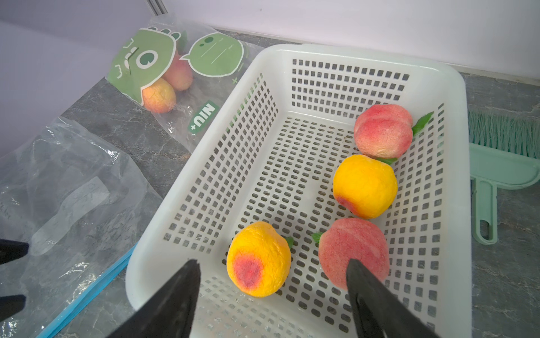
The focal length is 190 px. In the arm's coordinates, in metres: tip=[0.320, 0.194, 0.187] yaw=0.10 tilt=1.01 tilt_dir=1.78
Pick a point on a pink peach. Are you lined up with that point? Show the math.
Pink peach: pixel (353, 251)
Going straight down, the gripper lands at: (293, 280)
Error right in the image ≈ 0.063 m
Error up in the image ≈ 0.022 m
Image right, in the arm's axes = (cos(yaw), sin(yaw)) = (cos(0.10), sin(0.10)) = (0.995, 0.100)
Image up, in the arm's axes = (-sin(yaw), cos(yaw)) = (-0.100, 0.995)
Move = error right × image right + error up × image up = 0.063 × (0.995, 0.100) + 0.022 × (-0.100, 0.995) = (0.060, 0.028) m
Goal = tip + move = (0.320, 0.194) + (0.060, 0.028) = (0.380, 0.222) m
Length of the move = √(0.060² + 0.028²) = 0.066 m
Lined up (within 0.02 m)? 0.066 ≥ 0.02, so no
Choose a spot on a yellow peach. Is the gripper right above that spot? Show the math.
Yellow peach: pixel (258, 258)
Going straight down, the gripper lands at: (293, 280)
Error right in the image ≈ -0.031 m
Error up in the image ≈ 0.016 m
Image right, in the arm's axes = (cos(yaw), sin(yaw)) = (cos(0.10), sin(0.10)) = (0.995, 0.100)
Image up, in the arm's axes = (-sin(yaw), cos(yaw)) = (-0.100, 0.995)
Move = error right × image right + error up × image up = -0.031 × (0.995, 0.100) + 0.016 × (-0.100, 0.995) = (-0.032, 0.013) m
Goal = tip + move = (0.320, 0.194) + (-0.032, 0.013) = (0.288, 0.207) m
Length of the move = √((-0.032)² + 0.013²) = 0.035 m
Lined up (within 0.02 m)? 0.035 ≥ 0.02, so no
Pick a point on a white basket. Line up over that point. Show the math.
White basket: pixel (151, 234)
Going straight down, the gripper lands at: (293, 280)
Error right in the image ≈ -0.133 m
Error up in the image ≈ 0.034 m
Image right, in the arm's axes = (cos(yaw), sin(yaw)) = (cos(0.10), sin(0.10)) = (0.995, 0.100)
Image up, in the arm's axes = (-sin(yaw), cos(yaw)) = (-0.100, 0.995)
Move = error right × image right + error up × image up = -0.133 × (0.995, 0.100) + 0.034 × (-0.100, 0.995) = (-0.136, 0.021) m
Goal = tip + move = (0.320, 0.194) + (-0.136, 0.021) = (0.184, 0.215) m
Length of the move = √((-0.136)² + 0.021²) = 0.138 m
Already lined up (within 0.02 m)? 0.138 ≥ 0.02, so no
